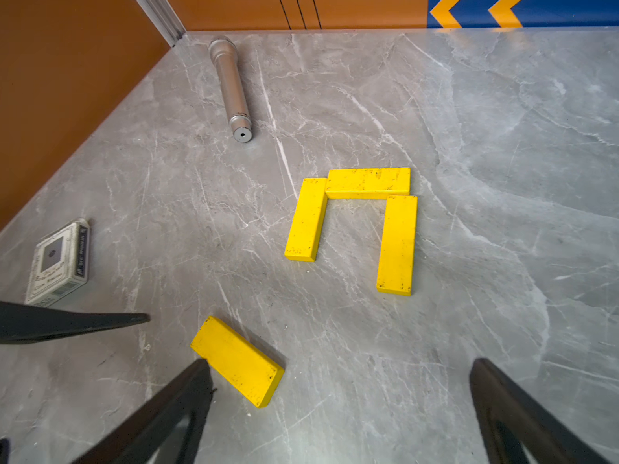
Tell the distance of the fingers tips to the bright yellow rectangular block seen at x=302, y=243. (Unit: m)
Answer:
about 0.180 m
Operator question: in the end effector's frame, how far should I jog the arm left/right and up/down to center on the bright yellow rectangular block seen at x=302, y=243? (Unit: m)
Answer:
left by 0.040 m; down by 0.050 m
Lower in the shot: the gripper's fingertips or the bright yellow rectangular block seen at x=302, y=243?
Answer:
the gripper's fingertips
